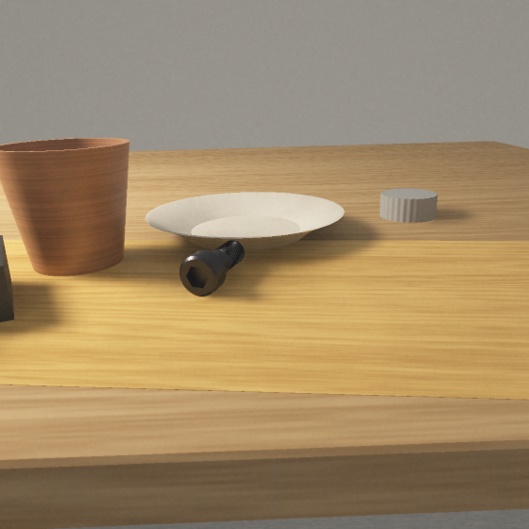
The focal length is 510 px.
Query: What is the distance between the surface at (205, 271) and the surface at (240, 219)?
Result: 6.7 in
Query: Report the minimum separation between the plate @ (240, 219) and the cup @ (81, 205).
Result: 0.8 in
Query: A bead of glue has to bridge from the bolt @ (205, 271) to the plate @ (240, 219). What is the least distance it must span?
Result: 0.2 in
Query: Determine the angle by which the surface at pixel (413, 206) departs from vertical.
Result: 0°
